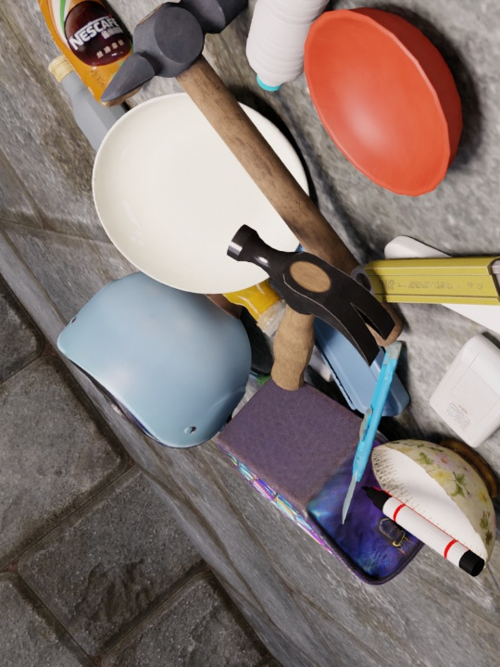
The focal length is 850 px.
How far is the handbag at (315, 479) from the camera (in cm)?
95.0
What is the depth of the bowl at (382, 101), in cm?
51.5
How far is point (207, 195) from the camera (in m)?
0.70
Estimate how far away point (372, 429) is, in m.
0.78
